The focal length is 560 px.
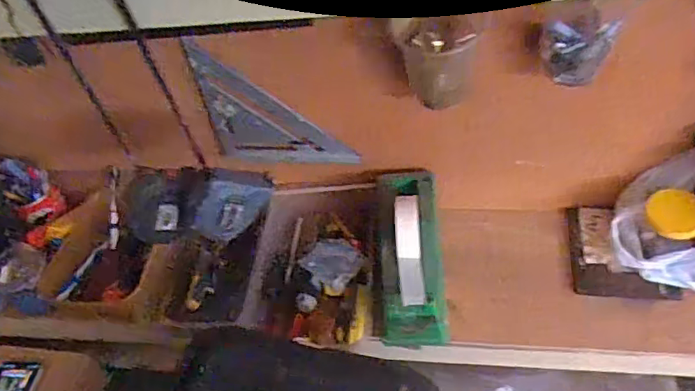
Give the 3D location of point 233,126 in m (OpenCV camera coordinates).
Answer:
(-0.147, -0.090, 0.717)

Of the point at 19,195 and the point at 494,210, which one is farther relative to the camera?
the point at 19,195

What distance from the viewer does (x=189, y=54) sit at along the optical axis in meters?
0.637

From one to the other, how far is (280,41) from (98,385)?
58.3 cm

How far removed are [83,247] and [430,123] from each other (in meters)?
0.532

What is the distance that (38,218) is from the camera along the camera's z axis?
0.828 meters

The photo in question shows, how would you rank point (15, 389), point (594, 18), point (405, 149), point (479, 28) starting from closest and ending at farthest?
1. point (594, 18)
2. point (479, 28)
3. point (405, 149)
4. point (15, 389)

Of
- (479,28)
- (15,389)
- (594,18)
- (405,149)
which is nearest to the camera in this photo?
(594,18)

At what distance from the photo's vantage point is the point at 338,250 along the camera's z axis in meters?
0.715

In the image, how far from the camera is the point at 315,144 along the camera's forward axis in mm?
711

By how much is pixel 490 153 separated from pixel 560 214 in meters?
0.119

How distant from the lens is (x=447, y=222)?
2.355 feet

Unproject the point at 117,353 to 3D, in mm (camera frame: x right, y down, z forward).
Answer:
(-352, 242, 851)

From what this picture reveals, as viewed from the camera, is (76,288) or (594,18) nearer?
(594,18)

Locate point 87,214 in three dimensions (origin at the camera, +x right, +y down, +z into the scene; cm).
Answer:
(-38.7, 2.9, 82.6)

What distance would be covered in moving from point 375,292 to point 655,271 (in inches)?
12.91

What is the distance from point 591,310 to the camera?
2.213ft

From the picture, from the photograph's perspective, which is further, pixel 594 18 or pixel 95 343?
pixel 95 343

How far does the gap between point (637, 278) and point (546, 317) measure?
11.4 centimetres

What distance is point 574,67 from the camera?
0.530 m

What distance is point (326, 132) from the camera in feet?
2.288

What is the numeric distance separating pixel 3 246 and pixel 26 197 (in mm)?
77

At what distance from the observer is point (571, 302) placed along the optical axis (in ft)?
2.244
